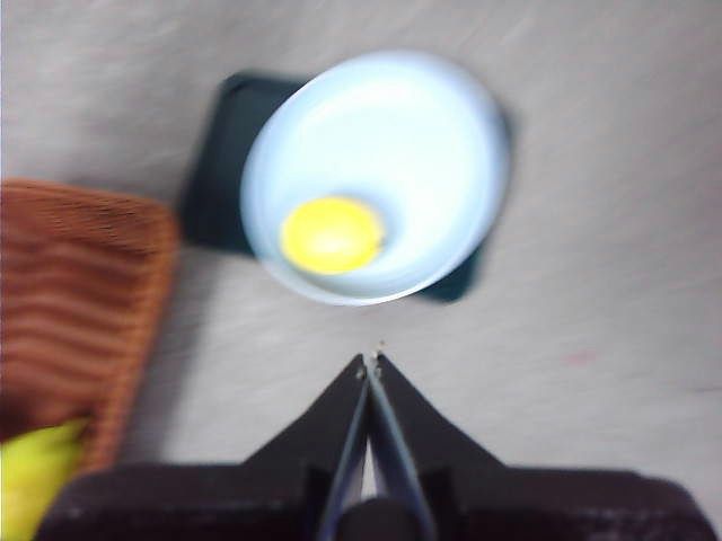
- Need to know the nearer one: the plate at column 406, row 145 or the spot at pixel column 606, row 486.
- The spot at pixel column 606, row 486.
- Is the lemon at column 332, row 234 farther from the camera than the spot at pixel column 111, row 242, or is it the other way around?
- The spot at pixel column 111, row 242.
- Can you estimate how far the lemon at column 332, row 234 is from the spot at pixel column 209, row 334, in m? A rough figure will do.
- 0.15 m.
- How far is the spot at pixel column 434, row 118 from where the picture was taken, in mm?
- 404 mm.
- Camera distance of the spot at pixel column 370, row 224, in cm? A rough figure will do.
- 36 cm.
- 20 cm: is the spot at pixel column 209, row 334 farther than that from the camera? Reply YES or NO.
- YES.
